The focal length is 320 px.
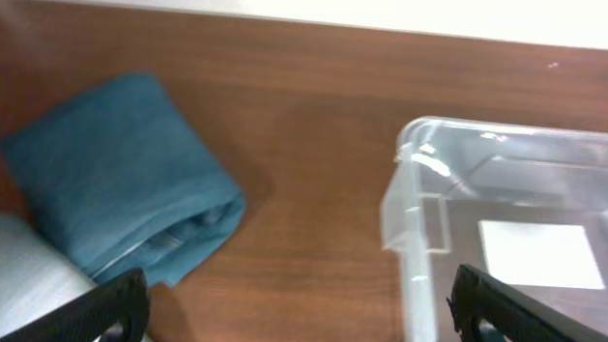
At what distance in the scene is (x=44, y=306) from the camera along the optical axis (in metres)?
0.269

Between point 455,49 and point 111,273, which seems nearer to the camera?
point 111,273

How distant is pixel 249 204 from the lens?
38.1 centimetres

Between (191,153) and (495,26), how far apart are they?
1.690 feet

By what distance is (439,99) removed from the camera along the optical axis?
0.467 metres

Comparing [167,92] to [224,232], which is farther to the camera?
[167,92]

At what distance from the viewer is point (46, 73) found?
45.9 cm

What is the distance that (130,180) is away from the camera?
0.324 metres

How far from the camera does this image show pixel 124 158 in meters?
0.336

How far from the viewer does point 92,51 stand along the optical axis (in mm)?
483

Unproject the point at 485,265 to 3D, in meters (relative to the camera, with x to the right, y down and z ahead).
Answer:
(0.207, 0.107, 0.354)

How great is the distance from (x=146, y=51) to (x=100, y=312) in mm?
510

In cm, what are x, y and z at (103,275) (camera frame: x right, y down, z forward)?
(-19.5, 10.2, 30.1)

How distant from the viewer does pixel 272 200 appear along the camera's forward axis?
0.384 m

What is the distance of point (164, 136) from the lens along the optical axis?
1.165ft

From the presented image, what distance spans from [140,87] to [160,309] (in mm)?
263

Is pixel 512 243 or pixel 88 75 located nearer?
pixel 512 243

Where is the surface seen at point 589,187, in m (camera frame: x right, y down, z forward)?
(0.312, 0.019, 0.341)

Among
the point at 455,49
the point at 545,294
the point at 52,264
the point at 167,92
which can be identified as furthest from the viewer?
the point at 455,49

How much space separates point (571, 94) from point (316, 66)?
1.306ft

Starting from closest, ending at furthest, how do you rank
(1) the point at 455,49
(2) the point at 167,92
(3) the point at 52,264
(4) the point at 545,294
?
(3) the point at 52,264 < (4) the point at 545,294 < (2) the point at 167,92 < (1) the point at 455,49

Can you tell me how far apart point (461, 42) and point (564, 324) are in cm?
56.7

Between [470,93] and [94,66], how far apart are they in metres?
0.571
